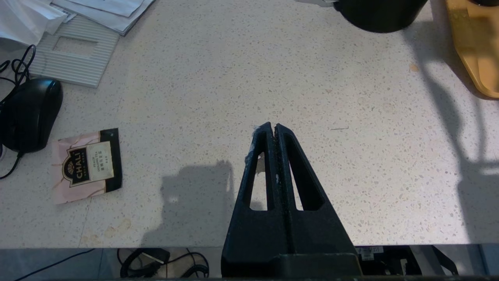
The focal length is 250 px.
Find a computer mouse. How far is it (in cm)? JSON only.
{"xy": [32, 106], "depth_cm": 35.8}
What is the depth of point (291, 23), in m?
0.408
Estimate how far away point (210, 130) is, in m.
0.359
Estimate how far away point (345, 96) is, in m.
0.365
